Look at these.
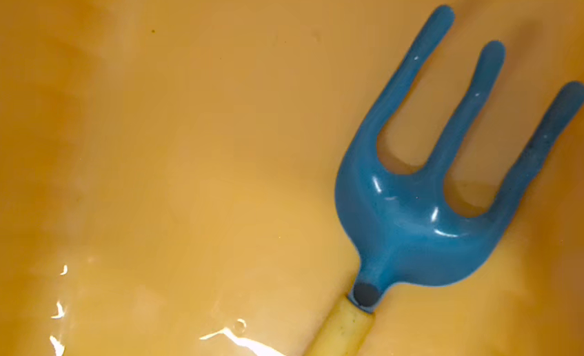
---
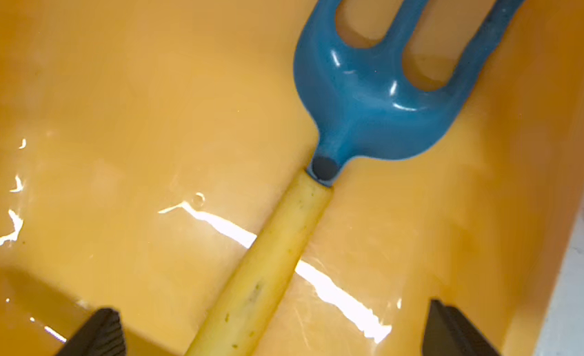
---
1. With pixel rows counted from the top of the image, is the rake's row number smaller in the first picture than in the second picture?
No.
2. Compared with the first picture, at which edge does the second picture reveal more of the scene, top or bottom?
Bottom.
